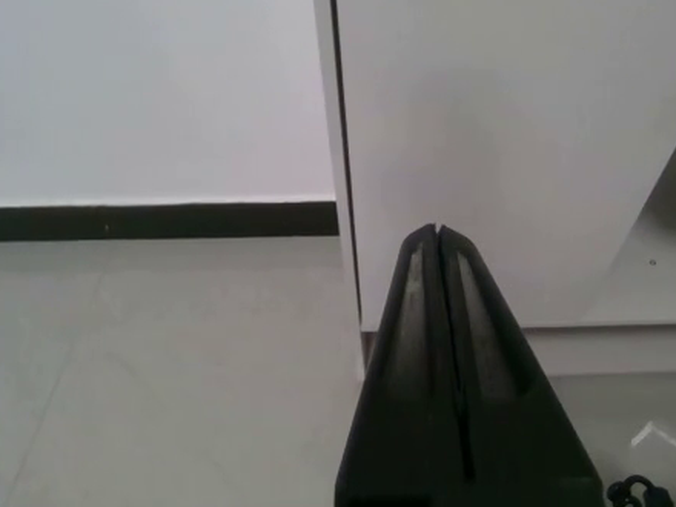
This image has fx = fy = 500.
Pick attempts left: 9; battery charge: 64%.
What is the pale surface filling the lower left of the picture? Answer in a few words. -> A shiny, light-coloured floor
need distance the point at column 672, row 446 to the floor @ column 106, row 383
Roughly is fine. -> 31 inches
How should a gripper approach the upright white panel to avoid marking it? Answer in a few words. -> Slowly, with only light contact
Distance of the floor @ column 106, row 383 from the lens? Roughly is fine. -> 30 inches
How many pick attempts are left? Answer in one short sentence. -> There are 9 pick attempts left.
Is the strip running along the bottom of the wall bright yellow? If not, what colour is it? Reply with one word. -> Black
